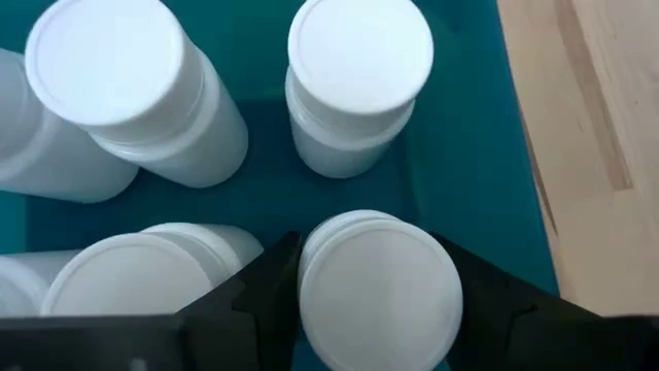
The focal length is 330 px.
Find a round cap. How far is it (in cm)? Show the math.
Pixel: (360, 41)
Edge pixels: (289, 57), (432, 57)
Size in pixels = 432 - 289 = 143 px
Actual size: about 3.7 cm
Depth = focal length * actual size / size in pixels = 330 * 3.7 / 143 = 8.5 cm
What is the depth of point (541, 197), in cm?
15.8
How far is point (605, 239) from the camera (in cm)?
15.6
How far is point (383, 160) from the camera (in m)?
0.146
